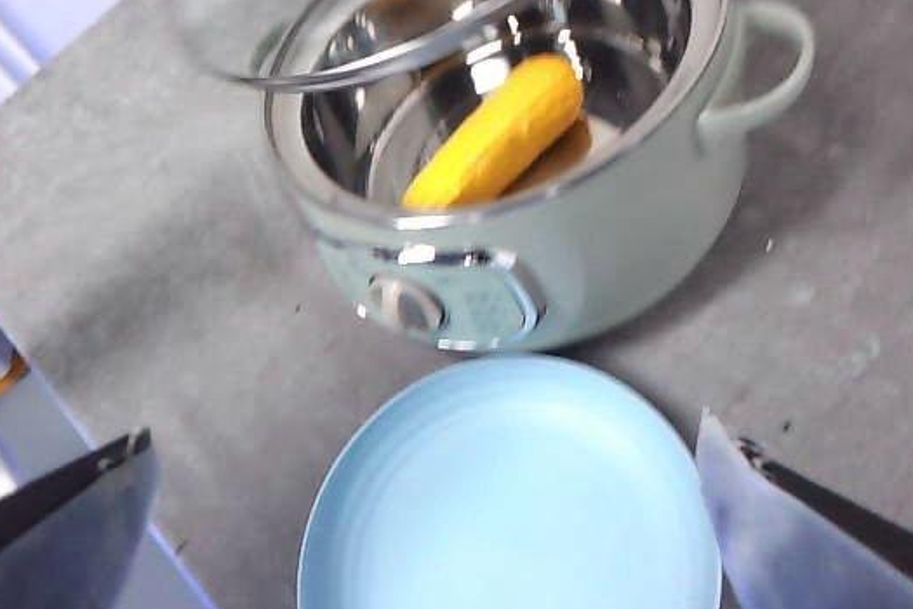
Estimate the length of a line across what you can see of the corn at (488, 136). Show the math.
True size ≈ 4.0 cm
Endpoints: (470, 118), (522, 170)
Size in pixels = √((522 − 470)² + (170 − 118)²) = 74 px
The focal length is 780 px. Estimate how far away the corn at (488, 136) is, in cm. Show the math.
Distance from the camera = focal length × true size / size in pixels = 780 × 4.0 / 74 = 42.2 cm
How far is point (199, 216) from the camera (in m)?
0.602
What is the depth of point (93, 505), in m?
0.106
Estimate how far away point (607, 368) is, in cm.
42.2
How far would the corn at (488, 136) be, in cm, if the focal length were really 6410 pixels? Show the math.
Distance from the camera = focal length × true size / size in pixels = 6410 × 4.0 / 74 = 346.5 cm
